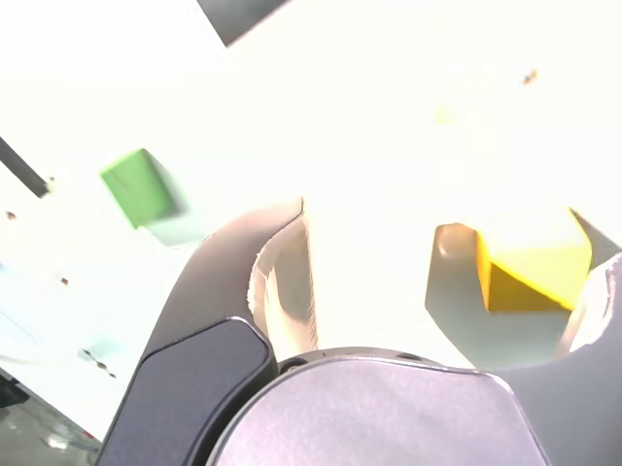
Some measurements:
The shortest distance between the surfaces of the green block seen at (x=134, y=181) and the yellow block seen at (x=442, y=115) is 16.2 centimetres.
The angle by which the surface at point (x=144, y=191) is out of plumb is 0 deg.
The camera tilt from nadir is 36 deg.
